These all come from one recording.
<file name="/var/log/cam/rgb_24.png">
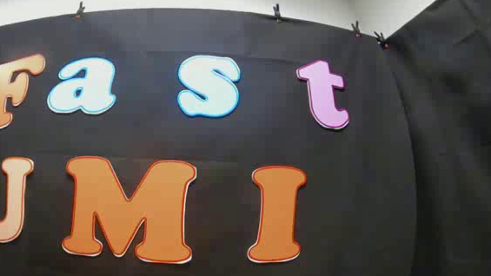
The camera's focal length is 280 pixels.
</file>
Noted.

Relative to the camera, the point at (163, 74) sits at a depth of 0.845 metres.
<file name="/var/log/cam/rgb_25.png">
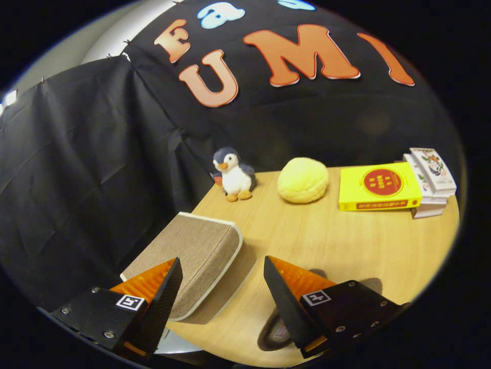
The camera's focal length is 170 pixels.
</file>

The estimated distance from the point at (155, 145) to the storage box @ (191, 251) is 0.887 metres.
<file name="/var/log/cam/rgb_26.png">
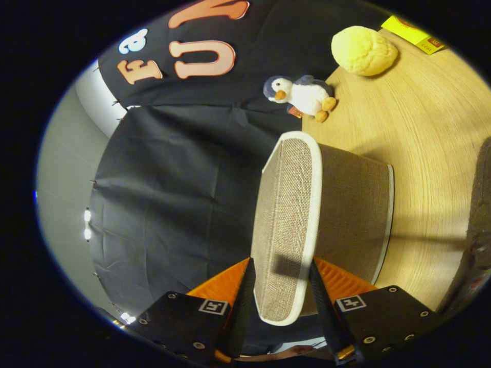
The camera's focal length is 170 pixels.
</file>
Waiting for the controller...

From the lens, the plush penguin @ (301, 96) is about 0.402 metres away.
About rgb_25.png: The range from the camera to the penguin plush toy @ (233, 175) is 0.639 metres.
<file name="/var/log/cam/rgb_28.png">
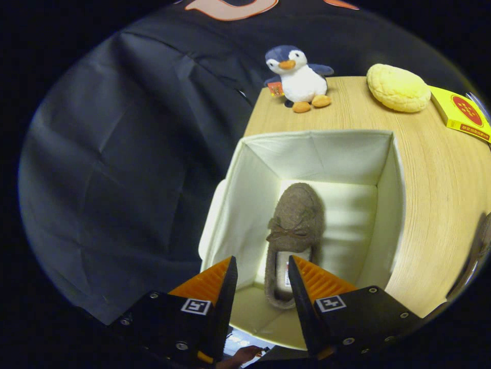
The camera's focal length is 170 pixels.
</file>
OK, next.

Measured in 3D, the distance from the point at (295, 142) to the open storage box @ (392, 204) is 0.139 metres.
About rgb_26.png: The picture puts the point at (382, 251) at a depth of 0.168 metres.
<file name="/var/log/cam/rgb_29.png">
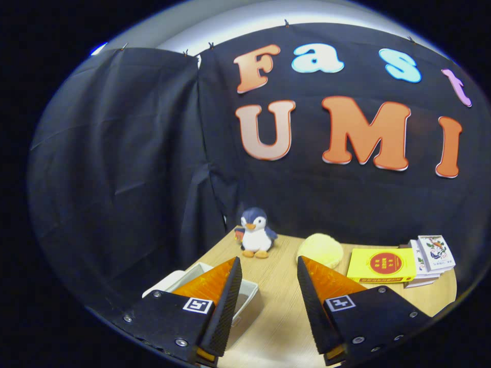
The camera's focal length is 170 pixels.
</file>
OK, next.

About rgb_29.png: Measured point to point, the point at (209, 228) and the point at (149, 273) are 0.563 metres apart.
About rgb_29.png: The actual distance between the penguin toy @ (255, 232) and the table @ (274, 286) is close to 0.250 metres.
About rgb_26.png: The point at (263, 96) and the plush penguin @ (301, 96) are 0.545 metres apart.
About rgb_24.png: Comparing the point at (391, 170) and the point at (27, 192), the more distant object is the point at (391, 170).
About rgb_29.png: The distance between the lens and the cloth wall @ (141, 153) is 0.772 metres.
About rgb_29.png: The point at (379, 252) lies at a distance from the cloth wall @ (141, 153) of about 1.209 metres.
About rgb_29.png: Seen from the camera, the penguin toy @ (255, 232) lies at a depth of 0.632 metres.
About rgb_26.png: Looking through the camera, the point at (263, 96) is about 0.858 metres away.
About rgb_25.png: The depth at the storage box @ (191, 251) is 0.292 metres.
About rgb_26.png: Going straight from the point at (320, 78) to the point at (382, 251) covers 0.771 metres.
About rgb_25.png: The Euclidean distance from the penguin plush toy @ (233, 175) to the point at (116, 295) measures 0.599 metres.
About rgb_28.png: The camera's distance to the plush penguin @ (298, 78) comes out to 0.318 metres.
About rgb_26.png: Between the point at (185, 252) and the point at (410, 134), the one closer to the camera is the point at (410, 134).
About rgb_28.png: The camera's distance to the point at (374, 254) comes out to 0.148 metres.
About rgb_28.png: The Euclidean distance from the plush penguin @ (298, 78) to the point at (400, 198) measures 0.385 metres.
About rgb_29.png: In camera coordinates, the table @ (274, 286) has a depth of 0.461 metres.
